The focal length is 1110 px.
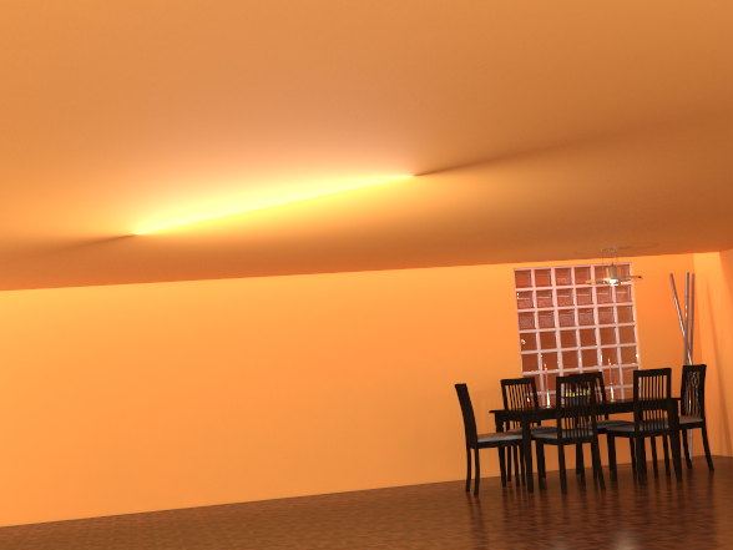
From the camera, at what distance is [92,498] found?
27.4 feet

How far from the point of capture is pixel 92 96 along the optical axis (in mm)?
3113

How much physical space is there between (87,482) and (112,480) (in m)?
0.18

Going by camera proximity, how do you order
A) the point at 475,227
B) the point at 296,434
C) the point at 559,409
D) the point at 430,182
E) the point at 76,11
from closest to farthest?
the point at 76,11
the point at 430,182
the point at 475,227
the point at 559,409
the point at 296,434

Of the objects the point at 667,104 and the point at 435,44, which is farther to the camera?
the point at 667,104

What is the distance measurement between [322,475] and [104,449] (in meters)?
1.70

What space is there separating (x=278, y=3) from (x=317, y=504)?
597cm

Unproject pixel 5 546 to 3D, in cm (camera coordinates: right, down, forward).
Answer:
(-229, 173, 699)

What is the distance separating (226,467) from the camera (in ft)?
28.2

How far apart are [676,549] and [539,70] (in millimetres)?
2687

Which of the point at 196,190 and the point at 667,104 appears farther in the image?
the point at 196,190

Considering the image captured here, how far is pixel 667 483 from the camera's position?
7549mm

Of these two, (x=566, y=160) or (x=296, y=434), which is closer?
(x=566, y=160)

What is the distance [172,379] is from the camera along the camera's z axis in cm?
858

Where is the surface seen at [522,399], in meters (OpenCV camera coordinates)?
(1.23, 0.98, 8.62)

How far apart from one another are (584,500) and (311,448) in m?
2.56

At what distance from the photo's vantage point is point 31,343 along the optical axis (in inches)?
331

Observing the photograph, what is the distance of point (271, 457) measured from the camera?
8670mm

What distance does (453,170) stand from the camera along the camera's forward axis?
15.1 ft

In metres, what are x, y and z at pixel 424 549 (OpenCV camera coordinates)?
(0.29, 1.39, 5.51)

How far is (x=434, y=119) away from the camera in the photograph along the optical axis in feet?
12.1

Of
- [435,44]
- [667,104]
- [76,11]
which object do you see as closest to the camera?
[76,11]

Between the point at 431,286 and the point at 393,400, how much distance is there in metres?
1.00
